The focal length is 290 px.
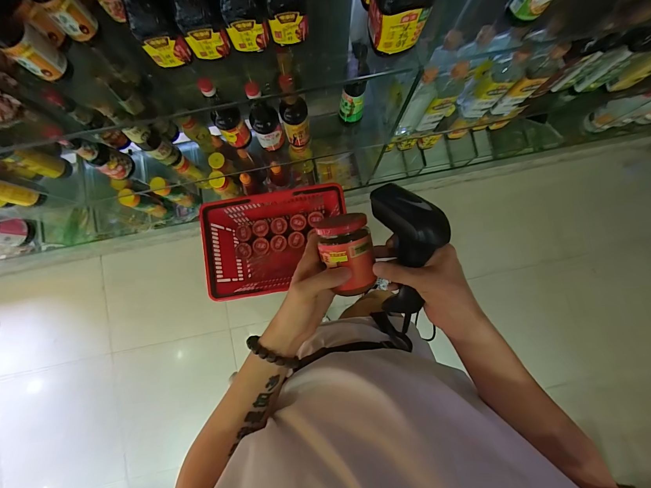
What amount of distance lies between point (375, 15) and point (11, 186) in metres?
0.951

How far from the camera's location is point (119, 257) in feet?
5.195

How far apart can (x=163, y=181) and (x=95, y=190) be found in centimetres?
54.0

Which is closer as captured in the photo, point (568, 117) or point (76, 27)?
point (76, 27)

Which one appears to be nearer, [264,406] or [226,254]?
[264,406]

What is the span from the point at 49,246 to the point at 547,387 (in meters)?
3.307

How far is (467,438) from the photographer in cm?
25.3

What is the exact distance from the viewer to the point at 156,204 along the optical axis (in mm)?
1062

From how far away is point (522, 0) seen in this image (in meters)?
0.478

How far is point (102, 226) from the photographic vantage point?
1361mm

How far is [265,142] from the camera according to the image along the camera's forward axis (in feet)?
2.496

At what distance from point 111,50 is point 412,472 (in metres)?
0.885

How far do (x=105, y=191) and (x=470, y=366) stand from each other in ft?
4.987

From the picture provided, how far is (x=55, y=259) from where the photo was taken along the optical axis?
1619 mm

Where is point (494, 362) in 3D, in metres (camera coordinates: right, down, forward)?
(0.193, 0.135, 0.331)

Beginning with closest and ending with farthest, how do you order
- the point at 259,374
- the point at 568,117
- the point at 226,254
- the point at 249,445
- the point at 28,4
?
the point at 249,445
the point at 259,374
the point at 28,4
the point at 226,254
the point at 568,117

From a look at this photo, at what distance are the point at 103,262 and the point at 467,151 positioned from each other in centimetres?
194.9

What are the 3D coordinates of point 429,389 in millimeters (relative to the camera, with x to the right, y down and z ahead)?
(118, 165, 328)

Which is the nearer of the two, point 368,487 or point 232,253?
point 368,487

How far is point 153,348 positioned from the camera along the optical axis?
173.9 cm

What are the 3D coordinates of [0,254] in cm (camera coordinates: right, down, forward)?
(-149.8, 5.0, 133.8)

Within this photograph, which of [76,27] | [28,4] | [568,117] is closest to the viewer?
[28,4]

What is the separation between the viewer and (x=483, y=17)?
58.5cm
